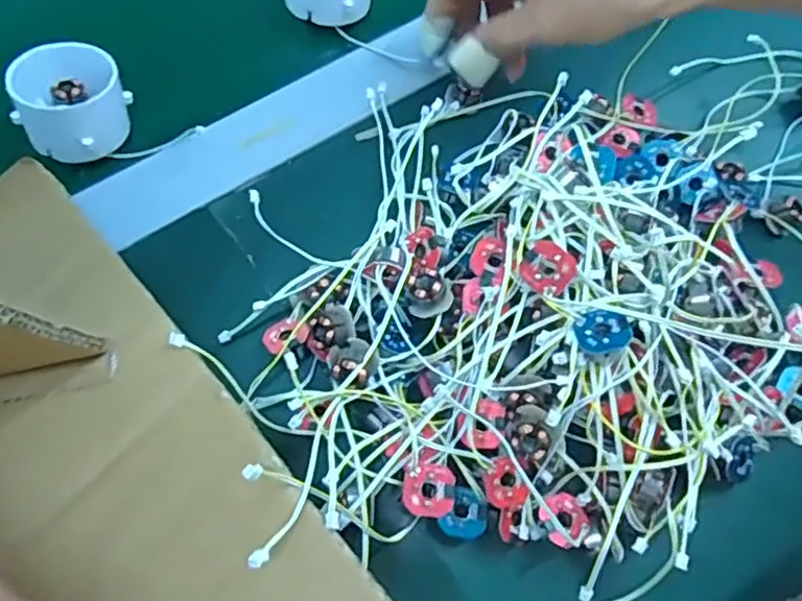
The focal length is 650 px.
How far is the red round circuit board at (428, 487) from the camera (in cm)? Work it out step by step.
Opposite edges: (428, 462), (428, 518)
Physical size ≈ 2.1 cm
Size in the image = 518 − 462 = 56 px
Depth = focal length × physical size ÷ size in the image = 650 × 2.1 ÷ 56 = 24.4 cm
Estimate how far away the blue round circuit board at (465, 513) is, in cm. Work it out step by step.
Opposite edges: (462, 486), (462, 541)
Physical size ≈ 2.2 cm
Size in the image = 541 − 486 = 55 px
Depth = focal length × physical size ÷ size in the image = 650 × 2.2 ÷ 55 = 26.0 cm
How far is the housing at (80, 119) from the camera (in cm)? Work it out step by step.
Opposite edges: (8, 98), (133, 98)
Physical size ≈ 6.2 cm
Size in the image = 133 − 8 = 125 px
Depth = focal length × physical size ÷ size in the image = 650 × 6.2 ÷ 125 = 32.2 cm
